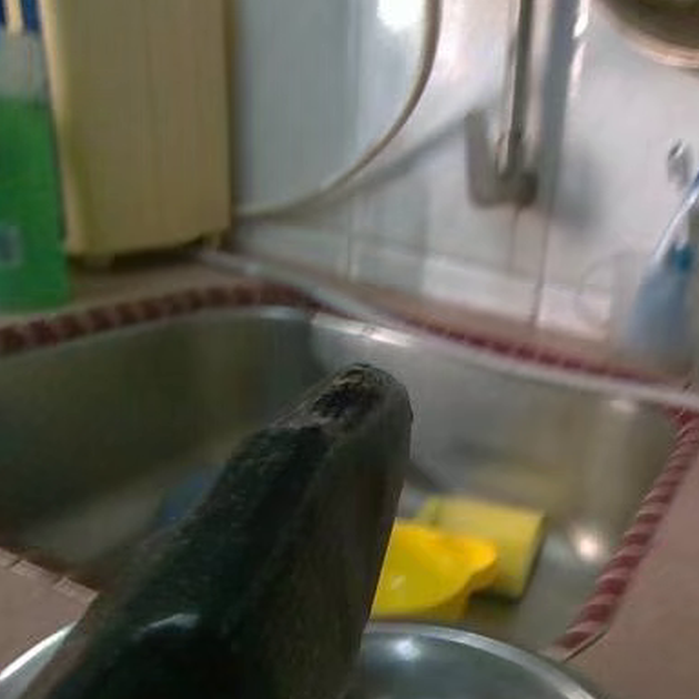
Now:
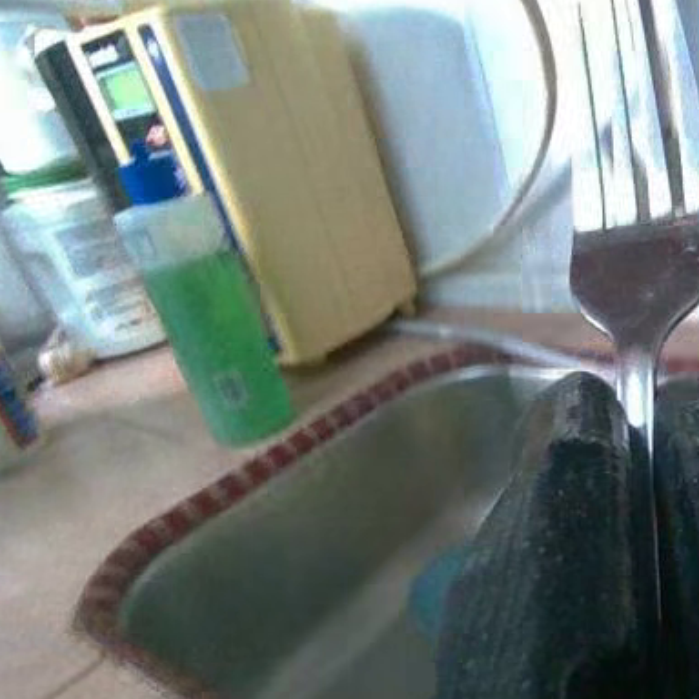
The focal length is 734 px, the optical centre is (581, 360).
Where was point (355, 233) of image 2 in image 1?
[181, 147]
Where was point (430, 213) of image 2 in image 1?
[264, 156]
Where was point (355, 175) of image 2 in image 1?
[197, 91]
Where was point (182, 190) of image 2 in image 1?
[5, 18]
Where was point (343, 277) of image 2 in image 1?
[156, 185]
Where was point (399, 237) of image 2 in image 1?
[224, 169]
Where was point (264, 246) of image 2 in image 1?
[78, 123]
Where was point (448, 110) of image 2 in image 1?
[313, 62]
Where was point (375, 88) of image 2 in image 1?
[240, 18]
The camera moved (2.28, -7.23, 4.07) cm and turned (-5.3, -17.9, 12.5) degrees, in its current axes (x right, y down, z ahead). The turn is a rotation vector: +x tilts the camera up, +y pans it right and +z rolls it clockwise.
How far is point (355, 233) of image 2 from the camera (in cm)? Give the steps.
Match in image 1: (181, 147)
Lens distortion: small
With the camera's turn undone = (181, 147) rotated by (5.3, 17.9, -12.5) degrees = (396, 162)
Disparity in y = 162 - 233 = -71 px
Pixels from centre = 162 - 360 = -198 px
Depth = (focal length * move down - pixels from centre * move ahead) / disparity = (734 * (-7.23) - (-198) * 4.07) / (-71) = (-5306.82 - (-805.86)) / (-71) = -4500.96 / (-71) = 63.4 cm
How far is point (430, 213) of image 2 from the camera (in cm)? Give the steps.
Match in image 1: (264, 156)
Lens distortion: small
With the camera's turn undone = (264, 156) rotated by (5.3, 17.9, -12.5) degrees = (464, 148)
Disparity in y = 148 - 213 = -65 px
Pixels from centre = 148 - 360 = -212 px
Depth = (focal length * move down - pixels from centre * move ahead) / disparity = (734 * (-7.23) - (-212) * 4.07) / (-65) = (-5306.82 - (-862.84)) / (-65) = -4443.98 / (-65) = 68.4 cm
